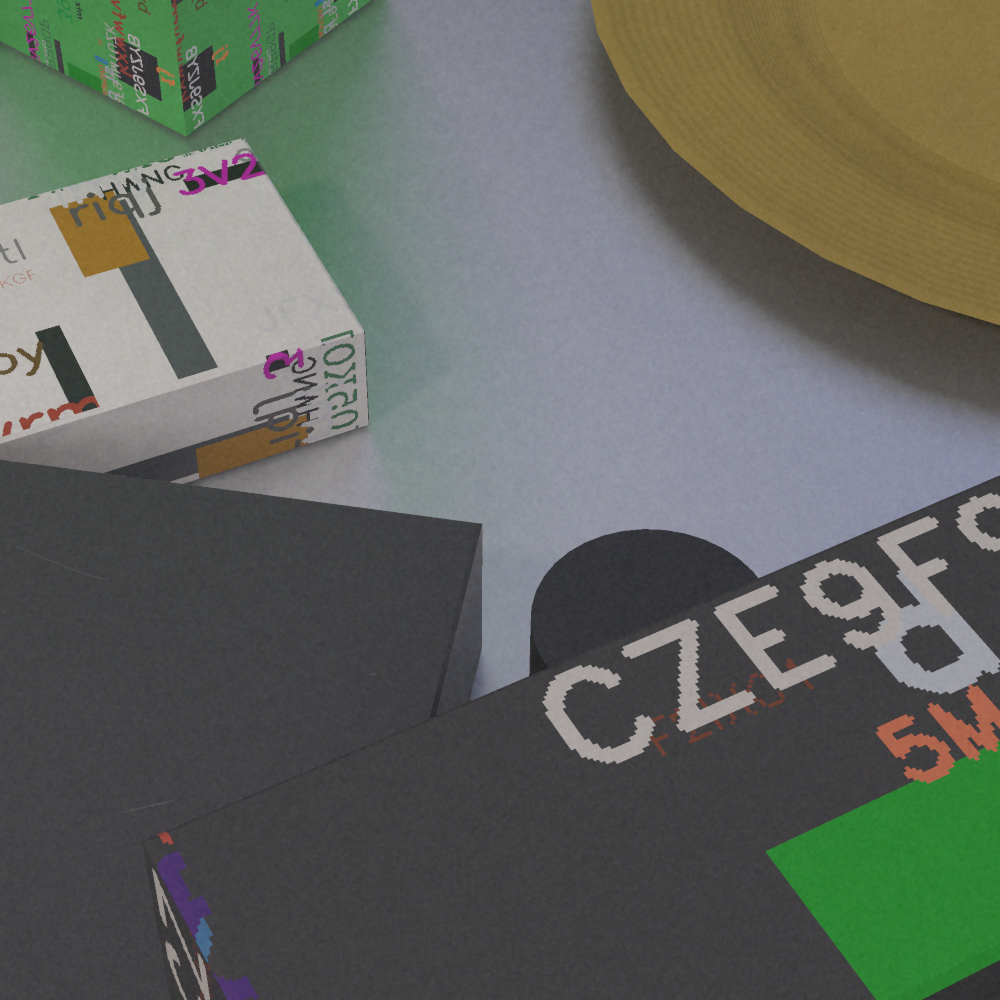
Out of point x=254, y=461 and point x=598, y=992, the one further from the camera is point x=254, y=461.
As far as I can tell, point x=452, y=943 is 7.0 inches from the camera.
As the crow flies, point x=15, y=314 to point x=254, y=461 is 2.1 inches.
distance from point x=515, y=868 to point x=452, y=943 is roughly 0.3 inches
The z-distance from the camera to point x=901, y=641 is 7.8 inches.
